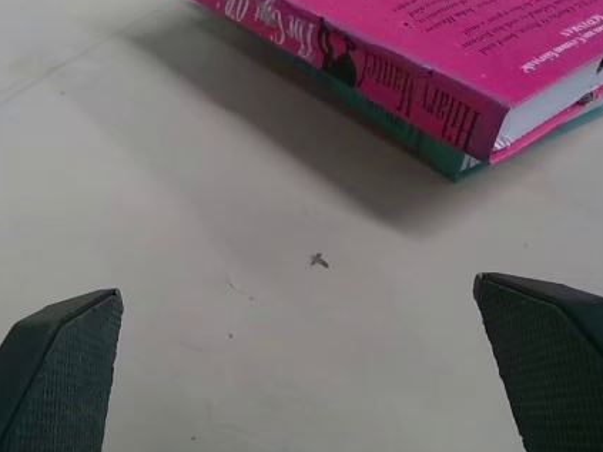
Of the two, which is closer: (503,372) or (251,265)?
(503,372)

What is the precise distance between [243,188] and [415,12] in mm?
110

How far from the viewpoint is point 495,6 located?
0.267 meters

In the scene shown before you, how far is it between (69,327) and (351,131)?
0.727ft

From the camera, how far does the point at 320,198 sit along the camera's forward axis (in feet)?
0.795

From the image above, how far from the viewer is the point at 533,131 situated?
23.7cm

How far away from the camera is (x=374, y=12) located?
259 mm

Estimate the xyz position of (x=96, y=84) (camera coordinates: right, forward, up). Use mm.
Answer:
(-113, 303, 78)

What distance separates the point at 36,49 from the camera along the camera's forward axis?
33.0 centimetres

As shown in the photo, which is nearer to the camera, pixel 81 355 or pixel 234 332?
pixel 81 355

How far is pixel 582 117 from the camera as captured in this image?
304mm

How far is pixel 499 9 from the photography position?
0.266 meters

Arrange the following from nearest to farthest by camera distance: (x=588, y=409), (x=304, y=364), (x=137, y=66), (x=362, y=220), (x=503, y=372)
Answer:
(x=588, y=409) → (x=503, y=372) → (x=304, y=364) → (x=362, y=220) → (x=137, y=66)

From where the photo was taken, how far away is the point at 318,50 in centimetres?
26.3

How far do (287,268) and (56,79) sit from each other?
0.189 m

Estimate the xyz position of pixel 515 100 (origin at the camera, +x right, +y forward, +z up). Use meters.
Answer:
(0.075, 0.210, 0.044)

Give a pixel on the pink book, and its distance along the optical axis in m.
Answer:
[419,26], 0.250 m

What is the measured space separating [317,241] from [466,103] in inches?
2.96
